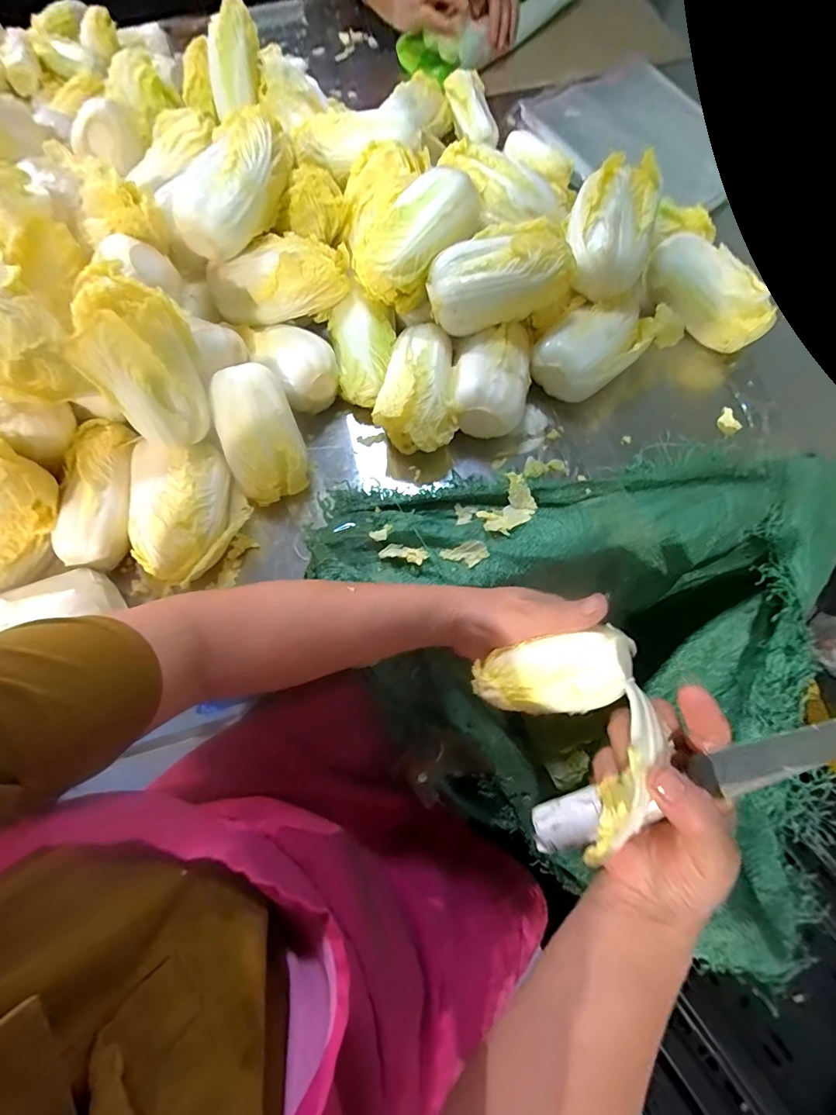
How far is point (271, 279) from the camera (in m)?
0.410
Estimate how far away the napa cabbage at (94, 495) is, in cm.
40.1
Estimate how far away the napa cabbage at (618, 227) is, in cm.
42.8
